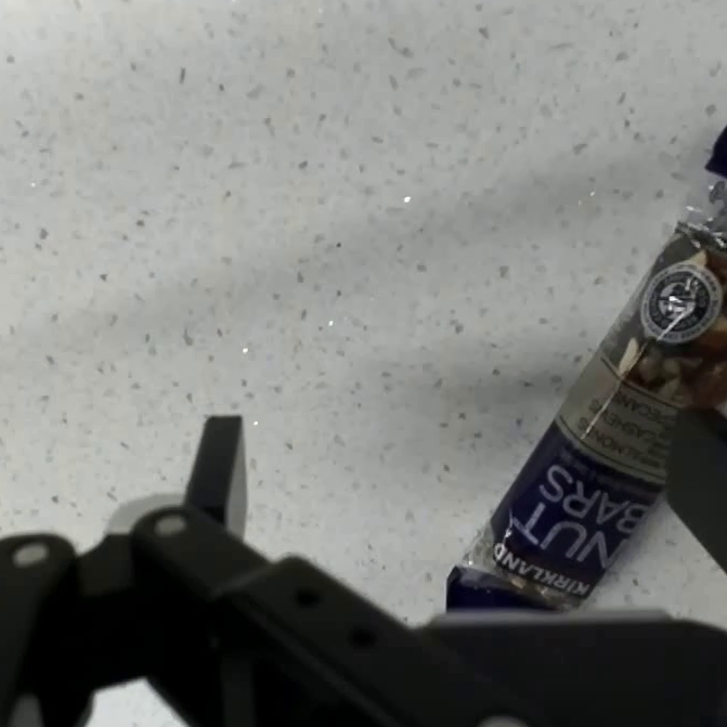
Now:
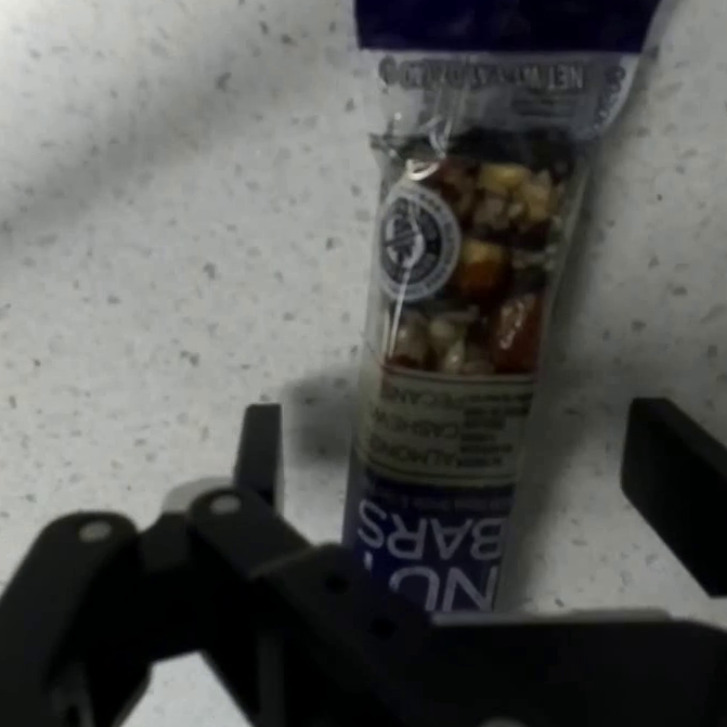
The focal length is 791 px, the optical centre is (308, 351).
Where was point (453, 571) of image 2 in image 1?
[598, 534]
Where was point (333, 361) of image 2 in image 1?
[559, 362]
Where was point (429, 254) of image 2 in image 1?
[694, 316]
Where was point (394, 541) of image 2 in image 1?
[570, 500]
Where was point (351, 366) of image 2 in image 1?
[571, 370]
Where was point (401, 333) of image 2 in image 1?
[643, 360]
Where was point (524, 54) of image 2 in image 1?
out of view
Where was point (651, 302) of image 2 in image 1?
out of view
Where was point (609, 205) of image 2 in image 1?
out of view
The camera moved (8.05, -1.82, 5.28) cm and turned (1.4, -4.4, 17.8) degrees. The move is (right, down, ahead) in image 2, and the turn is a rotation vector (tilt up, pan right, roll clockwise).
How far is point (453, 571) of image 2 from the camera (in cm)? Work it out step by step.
In image 1: (598, 534)
Lens distortion: small
Corrected for the turn = (598, 534) rotated by (-1.4, 4.4, -17.8) degrees = (717, 450)
Disparity in x = 717 − 453 = 264 px
Pixels from centre = 717 − 308 = 409 px
Depth = (focal length × move right − pixels from centre × move ahead) ÷ disparity = (791 × 8.05 − 409 × 5.28) ÷ 264 = (6367.55 − 2159.52) ÷ 264 = 4208.03 ÷ 264 = 15.9 cm
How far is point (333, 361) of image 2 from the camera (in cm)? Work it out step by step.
In image 1: (559, 362)
Lens distortion: small
Corrected for the turn = (559, 362) rotated by (-1.4, 4.4, -17.8) degrees = (621, 293)
Disparity in x = 621 − 333 = 288 px
Pixels from centre = 621 − 308 = 313 px
Depth = (focal length × move right − pixels from centre × move ahead) ÷ disparity = (791 × 8.05 − 313 × 5.28) ÷ 288 = (6367.55 − 1652.64) ÷ 288 = 4714.91 ÷ 288 = 16.4 cm
